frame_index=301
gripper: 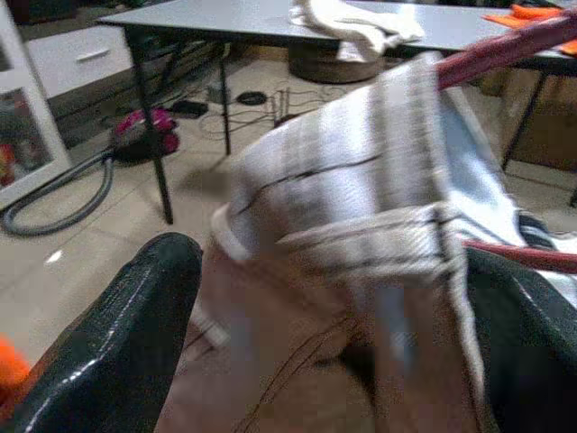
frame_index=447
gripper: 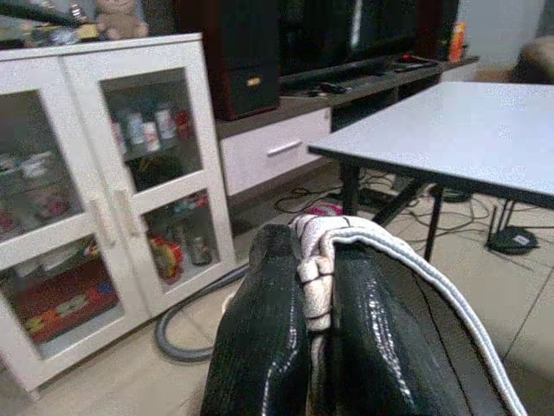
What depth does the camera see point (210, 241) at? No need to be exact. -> Roughly 116cm.
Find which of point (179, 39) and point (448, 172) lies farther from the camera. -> Point (179, 39).
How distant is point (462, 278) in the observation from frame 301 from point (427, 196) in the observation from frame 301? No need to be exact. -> Roughly 2cm.
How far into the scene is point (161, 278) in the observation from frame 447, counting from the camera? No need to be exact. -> Roughly 108cm.
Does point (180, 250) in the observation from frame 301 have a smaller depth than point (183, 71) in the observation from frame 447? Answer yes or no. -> Yes.
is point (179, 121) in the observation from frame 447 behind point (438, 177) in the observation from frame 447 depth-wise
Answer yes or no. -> Yes.
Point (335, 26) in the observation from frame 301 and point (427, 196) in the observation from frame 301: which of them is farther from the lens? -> Point (335, 26) in the observation from frame 301.
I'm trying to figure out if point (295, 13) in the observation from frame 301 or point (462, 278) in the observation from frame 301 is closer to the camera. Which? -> Point (462, 278) in the observation from frame 301.
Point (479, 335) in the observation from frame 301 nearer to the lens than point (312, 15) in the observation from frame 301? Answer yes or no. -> Yes.
